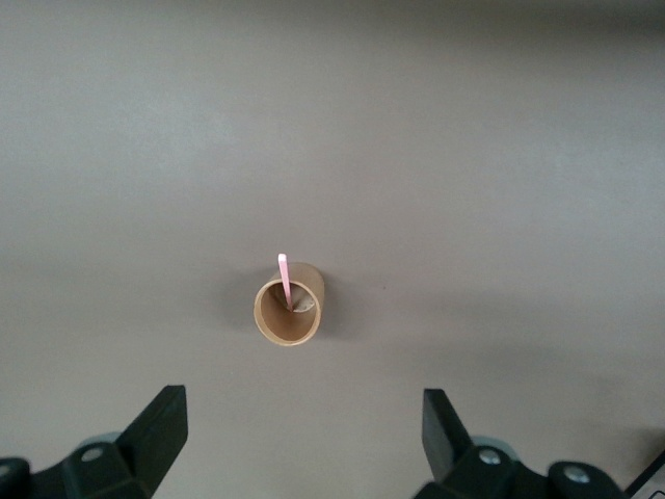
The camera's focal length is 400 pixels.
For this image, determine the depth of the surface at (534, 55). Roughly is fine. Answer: ~55 centimetres
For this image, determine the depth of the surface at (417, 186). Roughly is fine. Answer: ~57 centimetres
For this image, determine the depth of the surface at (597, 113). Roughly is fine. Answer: ~55 centimetres
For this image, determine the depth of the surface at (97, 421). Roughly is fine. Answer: ~64 centimetres
